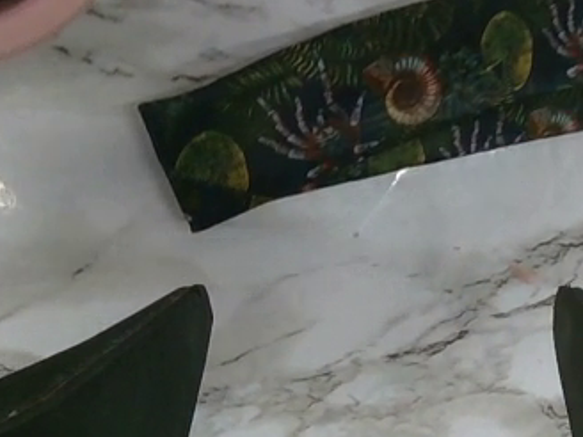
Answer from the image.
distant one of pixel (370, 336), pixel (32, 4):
pixel (370, 336)
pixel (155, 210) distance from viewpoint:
20.3cm
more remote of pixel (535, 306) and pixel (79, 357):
pixel (535, 306)
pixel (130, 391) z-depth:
11.5cm
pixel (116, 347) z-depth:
11.4cm
